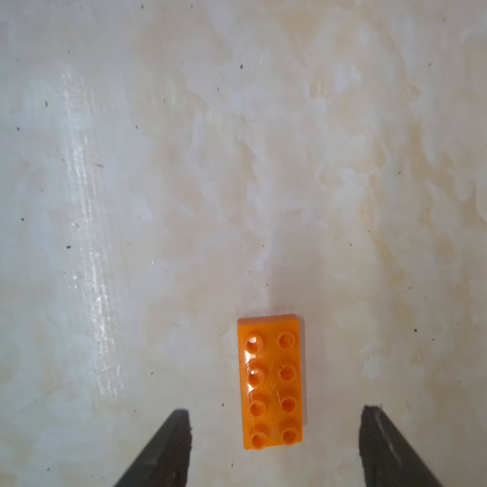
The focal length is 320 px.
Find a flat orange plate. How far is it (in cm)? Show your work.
Pixel: (270, 381)
Edge pixels: (268, 317), (274, 446)
Size in pixels = √((274 − 268)² + (446 − 317)²) = 129 px
Physical size ≈ 6.5 cm
Depth = focal length × physical size / size in pixels = 320 × 6.5 / 129 = 16.1 cm
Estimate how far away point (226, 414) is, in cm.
17.6
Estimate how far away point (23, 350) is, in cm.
15.7
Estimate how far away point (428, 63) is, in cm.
16.6
